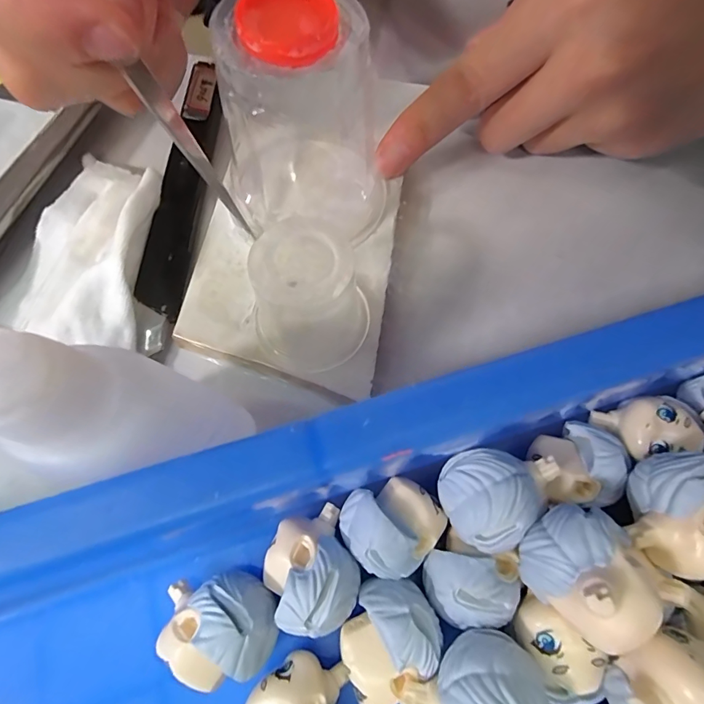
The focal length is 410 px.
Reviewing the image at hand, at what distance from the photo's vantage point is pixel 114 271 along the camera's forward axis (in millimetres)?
128

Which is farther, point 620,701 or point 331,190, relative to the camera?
point 331,190

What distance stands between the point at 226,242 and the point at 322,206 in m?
0.039

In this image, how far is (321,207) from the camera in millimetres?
156

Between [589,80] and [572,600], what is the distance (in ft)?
0.474

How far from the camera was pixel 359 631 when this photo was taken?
0.329 ft

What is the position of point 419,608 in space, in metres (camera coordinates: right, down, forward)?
(0.016, 0.061, 0.098)

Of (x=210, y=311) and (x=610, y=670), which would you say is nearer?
(x=610, y=670)

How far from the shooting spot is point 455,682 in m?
0.087

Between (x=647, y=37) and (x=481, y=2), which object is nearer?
(x=647, y=37)

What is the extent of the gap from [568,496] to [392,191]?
0.121 meters

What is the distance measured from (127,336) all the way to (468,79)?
0.469 ft

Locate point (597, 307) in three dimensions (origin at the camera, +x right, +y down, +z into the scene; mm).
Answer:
(91, -16, 152)

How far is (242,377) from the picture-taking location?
0.468 ft

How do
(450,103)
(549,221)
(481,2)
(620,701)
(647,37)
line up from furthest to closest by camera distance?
(481,2) > (549,221) > (450,103) > (647,37) > (620,701)

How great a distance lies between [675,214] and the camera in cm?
17.1

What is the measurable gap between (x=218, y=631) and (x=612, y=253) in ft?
0.603

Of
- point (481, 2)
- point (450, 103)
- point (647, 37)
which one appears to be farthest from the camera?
point (481, 2)

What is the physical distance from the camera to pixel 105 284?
0.426ft

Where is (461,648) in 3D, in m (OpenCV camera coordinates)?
(0.024, 0.066, 0.091)

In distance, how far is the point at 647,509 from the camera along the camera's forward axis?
95mm

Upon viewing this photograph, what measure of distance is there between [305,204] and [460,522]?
121 mm

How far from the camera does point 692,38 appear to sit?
4.62 inches
